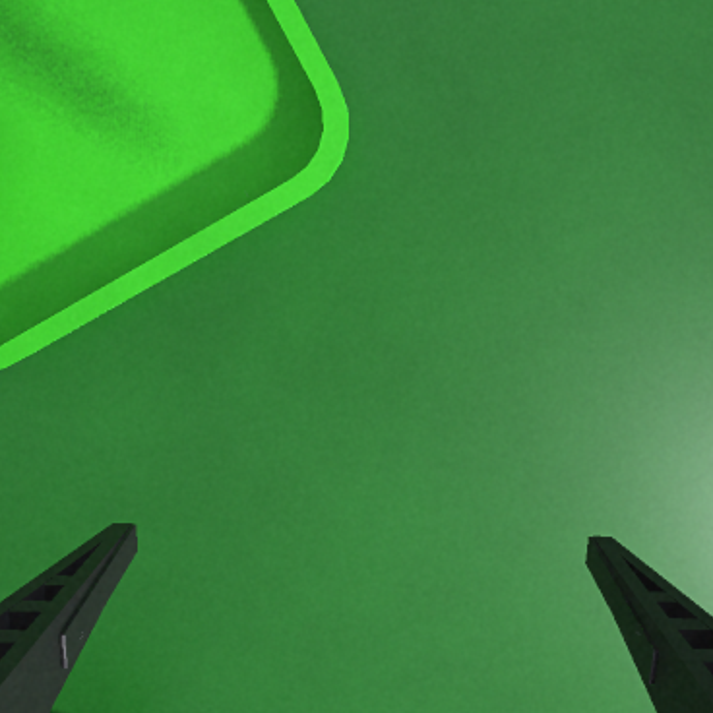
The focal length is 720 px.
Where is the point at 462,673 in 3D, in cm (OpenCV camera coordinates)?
(3.4, 10.1, 23.2)

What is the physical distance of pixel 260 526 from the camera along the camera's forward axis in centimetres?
22.2

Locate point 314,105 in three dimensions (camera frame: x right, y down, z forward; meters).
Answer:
(-0.011, -0.066, 0.187)

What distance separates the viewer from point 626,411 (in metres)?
0.208

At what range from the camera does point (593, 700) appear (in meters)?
0.233

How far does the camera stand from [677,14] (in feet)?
0.594

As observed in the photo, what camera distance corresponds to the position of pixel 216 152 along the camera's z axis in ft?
0.626

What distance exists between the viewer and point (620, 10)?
18.1 cm

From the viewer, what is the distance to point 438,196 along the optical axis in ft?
0.639

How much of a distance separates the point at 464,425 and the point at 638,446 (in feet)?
0.170

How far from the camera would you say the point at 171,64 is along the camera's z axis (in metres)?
0.186
